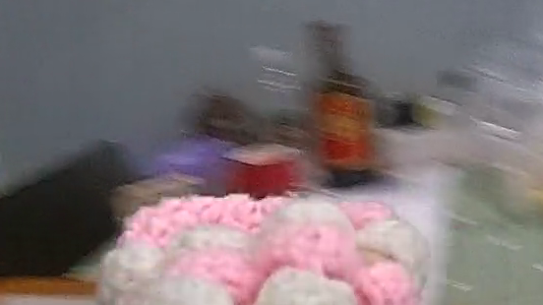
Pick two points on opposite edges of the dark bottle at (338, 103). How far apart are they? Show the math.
True span ~ 8.8 cm
Edge pixels: (312, 104), (372, 102)
Apparent span = sqrt((372 - 312)**2 + (104 - 102)**2) = 60 px
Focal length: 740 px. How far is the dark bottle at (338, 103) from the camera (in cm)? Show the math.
Distance from the camera = focal length * true span / apparent span = 740 * 8.8 / 60 = 108.5 cm
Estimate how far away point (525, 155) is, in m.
0.790
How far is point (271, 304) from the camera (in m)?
0.107
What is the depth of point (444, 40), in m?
1.177
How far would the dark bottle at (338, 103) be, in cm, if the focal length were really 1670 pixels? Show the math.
Distance from the camera = focal length * true span / apparent span = 1670 * 8.8 / 60 = 244.9 cm
